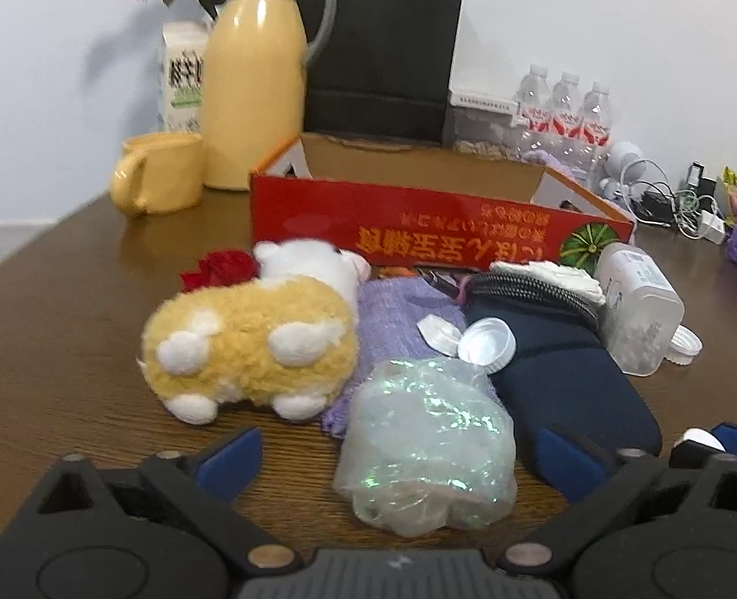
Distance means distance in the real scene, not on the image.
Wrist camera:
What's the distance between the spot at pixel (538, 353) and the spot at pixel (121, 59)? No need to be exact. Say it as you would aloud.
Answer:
eighty-seven centimetres
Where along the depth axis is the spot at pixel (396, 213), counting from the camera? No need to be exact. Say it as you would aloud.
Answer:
thirty-three centimetres
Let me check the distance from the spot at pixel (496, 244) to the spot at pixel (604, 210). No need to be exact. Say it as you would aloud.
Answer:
fourteen centimetres
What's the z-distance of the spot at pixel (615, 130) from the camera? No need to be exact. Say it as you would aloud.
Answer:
seventy centimetres
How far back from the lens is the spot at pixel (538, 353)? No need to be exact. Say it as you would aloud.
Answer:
twenty-one centimetres
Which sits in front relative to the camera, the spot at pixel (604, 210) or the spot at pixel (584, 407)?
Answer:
the spot at pixel (584, 407)
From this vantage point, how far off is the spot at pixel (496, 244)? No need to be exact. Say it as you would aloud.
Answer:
thirty-four centimetres
